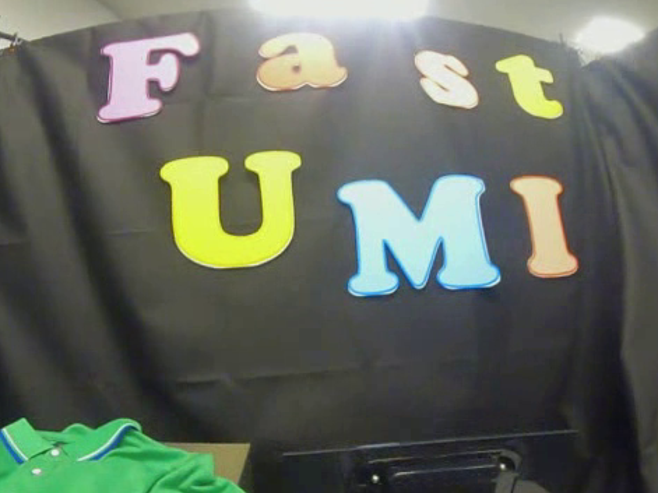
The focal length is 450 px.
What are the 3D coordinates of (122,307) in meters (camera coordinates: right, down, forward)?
(-0.462, 0.144, 0.927)

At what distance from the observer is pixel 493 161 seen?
1087mm

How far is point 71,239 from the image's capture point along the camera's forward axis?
0.912 metres

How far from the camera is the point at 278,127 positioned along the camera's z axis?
107.5cm

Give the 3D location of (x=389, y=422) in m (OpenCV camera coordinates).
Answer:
(0.148, 0.452, 0.951)

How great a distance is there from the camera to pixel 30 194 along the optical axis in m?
0.879

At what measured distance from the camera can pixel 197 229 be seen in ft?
3.280

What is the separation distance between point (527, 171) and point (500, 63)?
0.404m

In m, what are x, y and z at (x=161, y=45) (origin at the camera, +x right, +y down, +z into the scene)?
(-0.410, -0.658, 1.044)

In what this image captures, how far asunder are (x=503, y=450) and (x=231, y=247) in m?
0.761

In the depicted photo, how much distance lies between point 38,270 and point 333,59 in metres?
0.950

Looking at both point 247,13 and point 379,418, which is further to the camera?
point 247,13

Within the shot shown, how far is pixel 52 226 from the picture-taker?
890 millimetres

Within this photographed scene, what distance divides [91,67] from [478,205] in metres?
1.054

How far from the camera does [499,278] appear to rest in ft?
3.383

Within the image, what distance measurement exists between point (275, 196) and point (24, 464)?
33.29 inches

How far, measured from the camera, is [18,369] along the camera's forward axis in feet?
2.667

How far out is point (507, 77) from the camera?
1.147 meters

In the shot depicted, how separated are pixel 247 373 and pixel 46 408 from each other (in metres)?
0.497

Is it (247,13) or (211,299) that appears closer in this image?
(211,299)

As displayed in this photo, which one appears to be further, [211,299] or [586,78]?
[586,78]
